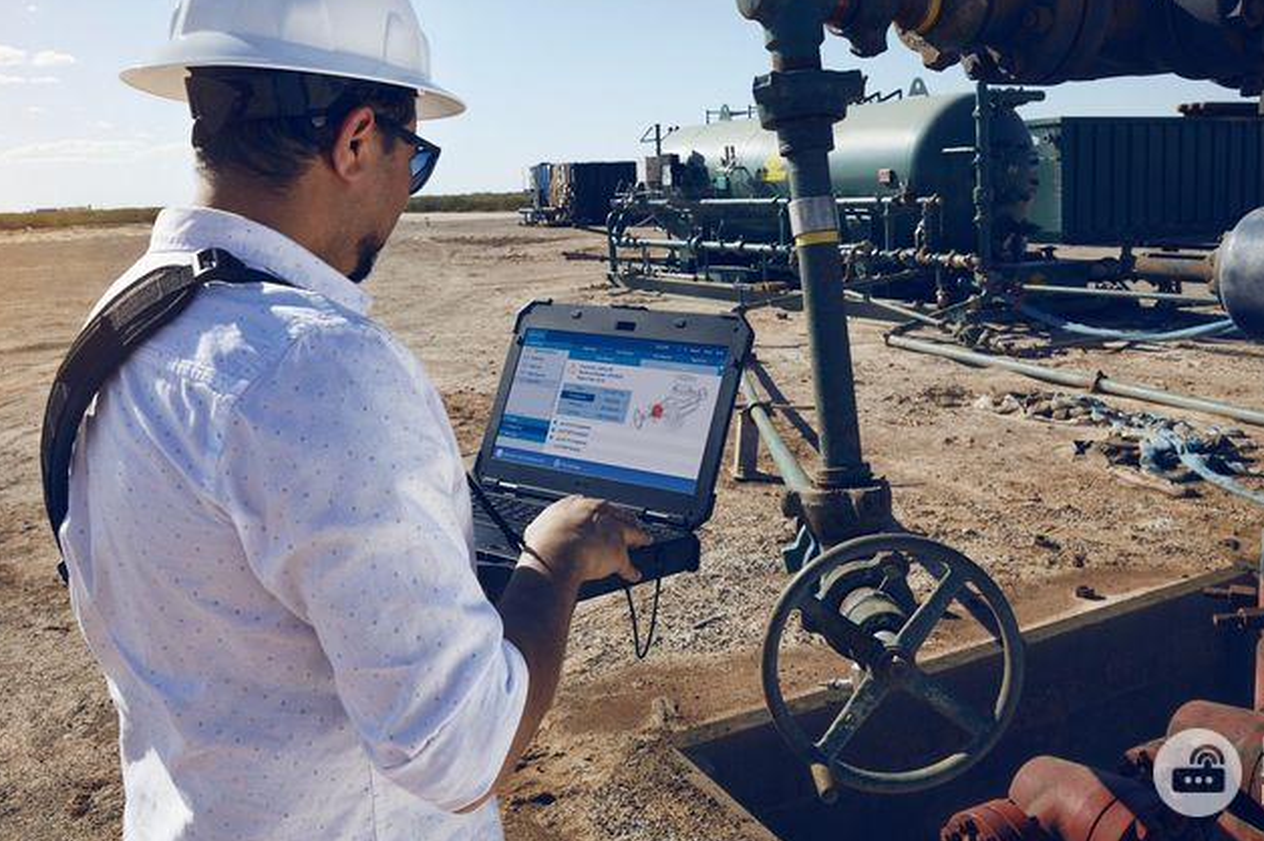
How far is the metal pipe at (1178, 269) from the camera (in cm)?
308.4
